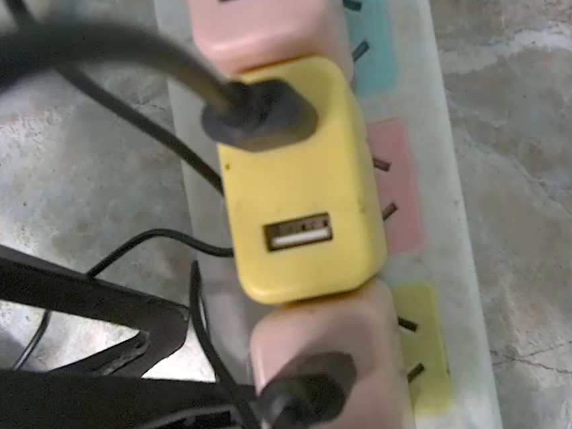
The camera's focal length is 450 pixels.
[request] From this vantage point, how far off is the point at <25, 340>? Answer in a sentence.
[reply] The point at <25, 340> lies at roughly 17.9 cm from the camera.
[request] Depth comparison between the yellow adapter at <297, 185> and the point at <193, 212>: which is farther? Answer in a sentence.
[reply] Between the yellow adapter at <297, 185> and the point at <193, 212>, the more distant from the lens is the point at <193, 212>.
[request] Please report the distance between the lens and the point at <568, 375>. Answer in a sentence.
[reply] The image puts the point at <568, 375> at a depth of 13.8 cm.
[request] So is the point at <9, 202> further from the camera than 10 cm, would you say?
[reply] yes
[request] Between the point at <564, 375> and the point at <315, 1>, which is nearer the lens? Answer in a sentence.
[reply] Looking at the point at <315, 1> and the point at <564, 375>, the camera sits closer to the point at <315, 1>.
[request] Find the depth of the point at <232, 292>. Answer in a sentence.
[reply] Relative to the camera, the point at <232, 292> sits at a depth of 13.3 cm.
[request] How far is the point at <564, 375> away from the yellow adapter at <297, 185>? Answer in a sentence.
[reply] The direct distance between the point at <564, 375> and the yellow adapter at <297, 185> works out to 12.0 cm.
